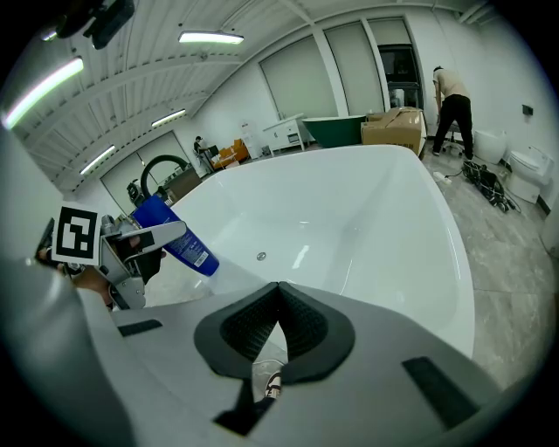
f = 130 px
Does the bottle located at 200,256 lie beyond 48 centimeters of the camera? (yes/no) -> No
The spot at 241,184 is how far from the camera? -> 104.9 centimeters
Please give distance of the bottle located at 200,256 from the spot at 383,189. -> 71.1 centimeters
